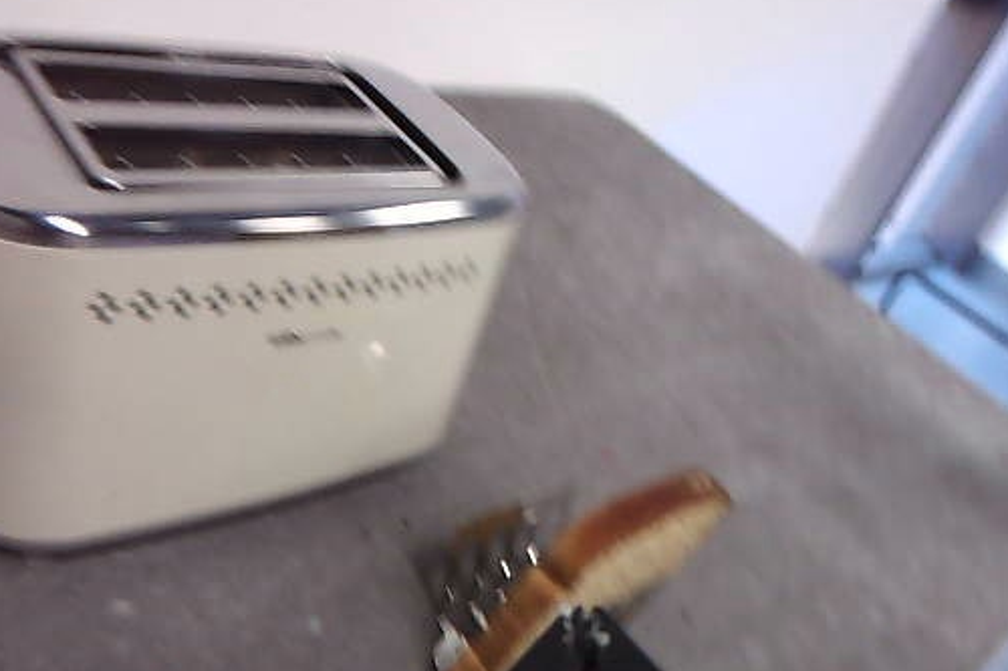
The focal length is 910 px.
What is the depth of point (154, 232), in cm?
31.6
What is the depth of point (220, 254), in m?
0.335
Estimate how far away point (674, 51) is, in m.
1.213
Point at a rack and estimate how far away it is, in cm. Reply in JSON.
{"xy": [478, 585], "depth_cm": 48.2}
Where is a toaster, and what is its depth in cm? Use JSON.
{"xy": [208, 355], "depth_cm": 36.3}
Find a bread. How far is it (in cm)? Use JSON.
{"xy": [619, 555], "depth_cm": 35.2}
